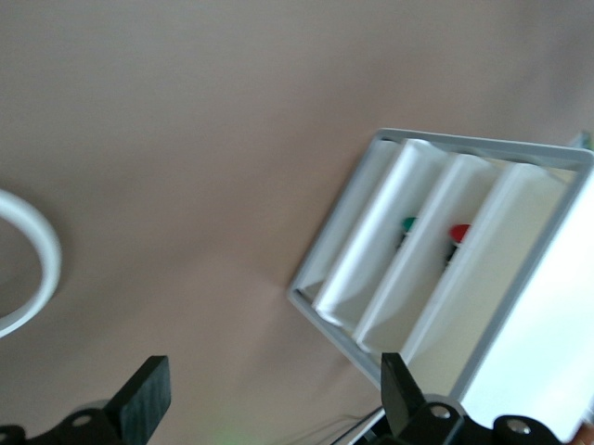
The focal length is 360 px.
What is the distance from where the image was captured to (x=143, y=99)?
0.373 metres

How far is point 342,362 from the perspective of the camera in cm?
67.0

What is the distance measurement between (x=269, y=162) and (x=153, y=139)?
0.143 metres

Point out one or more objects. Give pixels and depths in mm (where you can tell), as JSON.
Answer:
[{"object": "red-capped button", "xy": [458, 234]}, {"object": "drawer fronts", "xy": [418, 255], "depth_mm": 421}]

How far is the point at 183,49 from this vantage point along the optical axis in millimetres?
376

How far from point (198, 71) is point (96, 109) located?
0.366 feet

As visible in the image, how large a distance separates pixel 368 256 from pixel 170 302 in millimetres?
266

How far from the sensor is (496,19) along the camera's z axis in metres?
0.579

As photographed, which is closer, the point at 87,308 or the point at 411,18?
the point at 87,308

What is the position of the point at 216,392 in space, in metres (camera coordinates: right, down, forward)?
(-0.127, 0.254, 0.546)

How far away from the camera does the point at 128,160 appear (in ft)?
1.261

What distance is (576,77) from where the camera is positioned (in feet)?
2.431

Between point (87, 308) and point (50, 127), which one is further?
point (87, 308)

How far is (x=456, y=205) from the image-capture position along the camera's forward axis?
432 mm

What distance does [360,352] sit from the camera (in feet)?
1.370

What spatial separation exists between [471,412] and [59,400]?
463 millimetres

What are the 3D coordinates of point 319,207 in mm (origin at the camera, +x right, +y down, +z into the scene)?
(29, -28, 527)

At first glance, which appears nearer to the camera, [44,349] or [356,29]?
[44,349]
